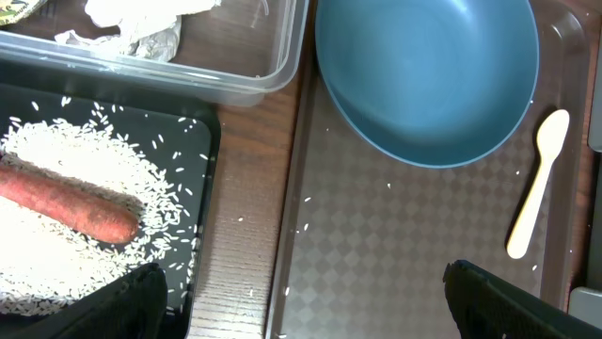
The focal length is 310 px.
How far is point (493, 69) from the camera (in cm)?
28.7
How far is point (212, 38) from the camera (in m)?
0.257
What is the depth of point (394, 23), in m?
0.287
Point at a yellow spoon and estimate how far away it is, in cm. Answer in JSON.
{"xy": [555, 126], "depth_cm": 31.6}
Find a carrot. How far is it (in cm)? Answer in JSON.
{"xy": [90, 215], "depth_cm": 21.1}
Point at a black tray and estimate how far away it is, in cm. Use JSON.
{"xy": [32, 83], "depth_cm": 22.5}
